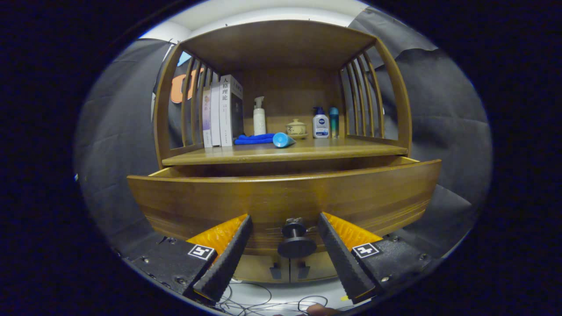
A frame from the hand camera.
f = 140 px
(1) Where along the depth axis is the slim teal bottle seen at 334,121, counting from the camera?
A. 52.3 centimeters
B. 35.0 centimeters
Solution: A.
(2) Say whether the white pump bottle seen at 259,117 sits closer to the lens than the surface at 315,149 does.
A. Yes
B. No
Solution: B.
(3) Not the pixel distance, the real one: how far is the white pump bottle seen at 259,117 from the slim teal bottle seen at 334,121?
A. 29.5 centimeters
B. 42.1 centimeters
C. 60.2 centimeters
Solution: A.
(4) Can you tell how far the folded blue cloth seen at 254,139 is from the camera?
A. 41.7 centimeters
B. 61.7 centimeters
Solution: A.
(5) Estimate how far from the lens the small lidded ceramic cup seen at 296,127 is.
A. 47.2 centimeters
B. 28.7 centimeters
Solution: A.
(6) depth of the flat wooden countertop shelf seen at 285,153
A. 43.8 centimeters
B. 22.0 centimeters
C. 31.1 centimeters
Solution: B.
